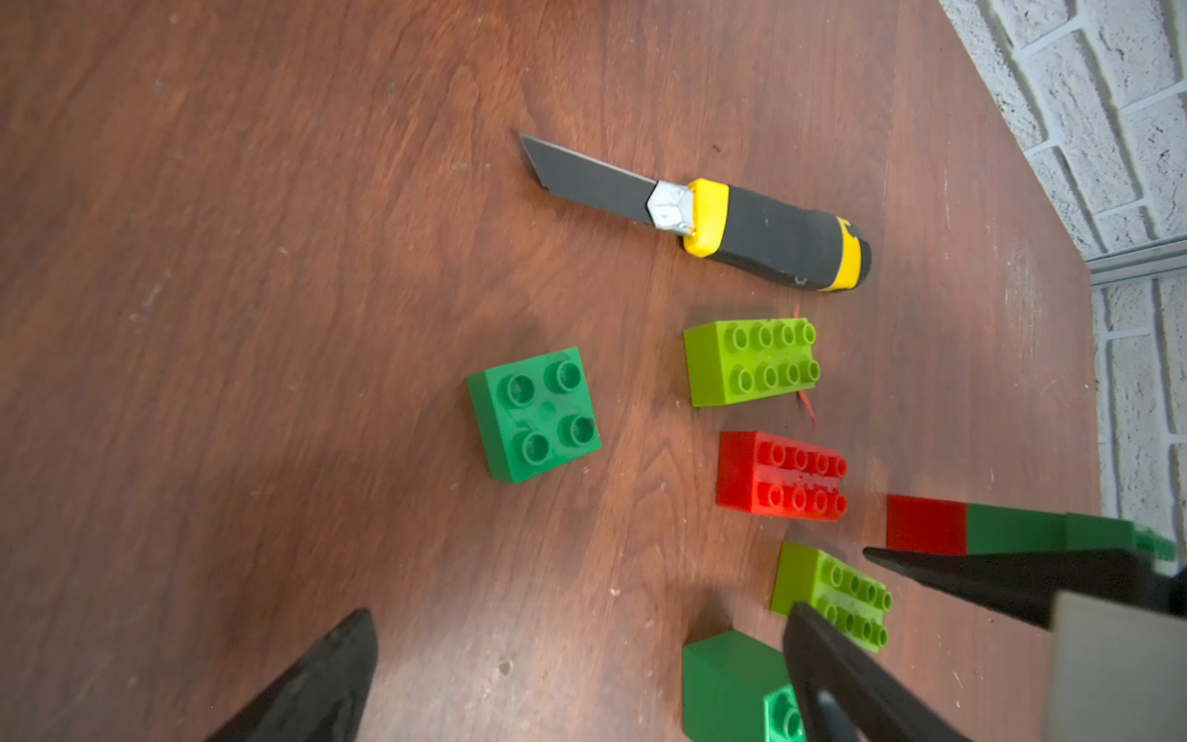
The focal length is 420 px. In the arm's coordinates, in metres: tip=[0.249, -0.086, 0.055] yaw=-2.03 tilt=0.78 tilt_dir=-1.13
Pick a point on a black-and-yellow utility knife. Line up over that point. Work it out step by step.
Black-and-yellow utility knife: pixel (801, 248)
Where the gripper would land: (511, 565)
Offset right in the image: about 0.141 m
Offset up in the image: about 0.122 m
Image right, in the arm's axes = (cos(yaw), sin(yaw)) = (cos(-2.03), sin(-2.03)) = (-0.443, -0.896)
Image up, in the arm's axes = (-sin(yaw), cos(yaw)) = (0.896, -0.443)
Move = offset right * image right + offset up * image up = 0.141 * (-0.443, -0.896) + 0.122 * (0.896, -0.443) = (0.047, -0.180) m
Target = tip + move = (0.249, -0.086) + (0.047, -0.180) = (0.296, -0.266) m
Length of the move = sqrt(0.047^2 + (-0.180)^2) = 0.186 m
Lined up before the move (within 0.02 m)? 0.186 >= 0.02, so no
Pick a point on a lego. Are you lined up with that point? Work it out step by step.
Lego: pixel (533, 408)
Where the gripper would land: (511, 565)
Offset right in the image: about -0.002 m
Offset up in the image: about 0.046 m
Image right, in the arm's axes = (cos(yaw), sin(yaw)) = (cos(-2.03), sin(-2.03)) = (-0.443, -0.896)
Image up, in the arm's axes = (-sin(yaw), cos(yaw)) = (0.896, -0.443)
Move = offset right * image right + offset up * image up = -0.002 * (-0.443, -0.896) + 0.046 * (0.896, -0.443) = (0.042, -0.019) m
Target = tip + move = (0.249, -0.086) + (0.042, -0.019) = (0.291, -0.105) m
Length of the move = sqrt(0.042^2 + (-0.019)^2) = 0.046 m
Lined up (within 0.02 m)? 0.046 >= 0.02, so no
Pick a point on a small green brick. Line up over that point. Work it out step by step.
Small green brick: pixel (748, 357)
Where the gripper would land: (511, 565)
Offset right in the image: about 0.095 m
Offset up in the image: about 0.068 m
Image right, in the arm's axes = (cos(yaw), sin(yaw)) = (cos(-2.03), sin(-2.03)) = (-0.443, -0.896)
Image up, in the arm's axes = (-sin(yaw), cos(yaw)) = (0.896, -0.443)
Move = offset right * image right + offset up * image up = 0.095 * (-0.443, -0.896) + 0.068 * (0.896, -0.443) = (0.019, -0.115) m
Target = tip + move = (0.249, -0.086) + (0.019, -0.115) = (0.268, -0.201) m
Length of the move = sqrt(0.019^2 + (-0.115)^2) = 0.117 m
Lined up before the move (within 0.02 m)? 0.117 >= 0.02, so no
